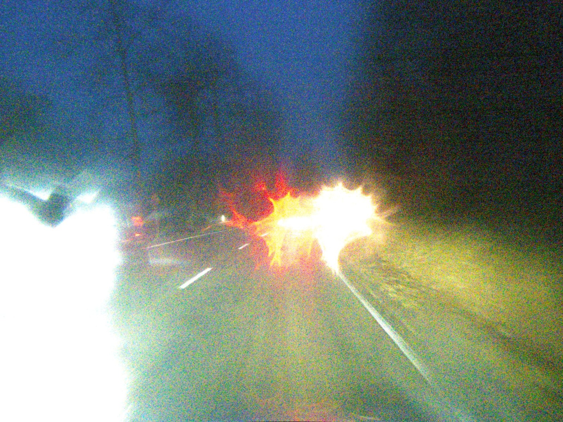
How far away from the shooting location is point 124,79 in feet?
116

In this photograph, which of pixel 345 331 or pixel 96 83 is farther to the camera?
pixel 96 83

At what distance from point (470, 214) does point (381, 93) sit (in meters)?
16.6

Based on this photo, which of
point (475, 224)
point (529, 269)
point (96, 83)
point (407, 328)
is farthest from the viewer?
point (96, 83)

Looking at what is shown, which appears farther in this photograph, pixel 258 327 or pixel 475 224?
pixel 475 224

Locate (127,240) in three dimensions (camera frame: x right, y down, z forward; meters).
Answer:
(-3.04, 0.55, 11.25)

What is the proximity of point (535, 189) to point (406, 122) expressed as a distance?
37.9 ft

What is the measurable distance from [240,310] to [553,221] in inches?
304

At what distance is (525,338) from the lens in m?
6.55

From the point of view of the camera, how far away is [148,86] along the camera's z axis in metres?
35.4

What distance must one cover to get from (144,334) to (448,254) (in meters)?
7.65

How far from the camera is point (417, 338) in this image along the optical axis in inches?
273

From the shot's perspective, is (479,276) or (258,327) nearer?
(258,327)

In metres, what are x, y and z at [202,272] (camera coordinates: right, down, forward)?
(-1.91, 1.42, 13.81)

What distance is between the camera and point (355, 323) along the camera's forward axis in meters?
7.87

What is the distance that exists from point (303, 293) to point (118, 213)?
4053 mm

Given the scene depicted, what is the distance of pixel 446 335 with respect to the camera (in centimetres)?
643

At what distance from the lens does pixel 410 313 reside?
8011 mm

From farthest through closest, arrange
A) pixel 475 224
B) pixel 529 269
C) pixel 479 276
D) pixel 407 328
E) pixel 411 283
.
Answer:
pixel 475 224 → pixel 411 283 → pixel 479 276 → pixel 529 269 → pixel 407 328

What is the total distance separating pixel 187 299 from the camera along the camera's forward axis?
978cm

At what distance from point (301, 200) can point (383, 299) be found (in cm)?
1849

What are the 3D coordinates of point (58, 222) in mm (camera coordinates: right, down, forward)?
(-3816, 183, 9754)

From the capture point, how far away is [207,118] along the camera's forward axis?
58.4m
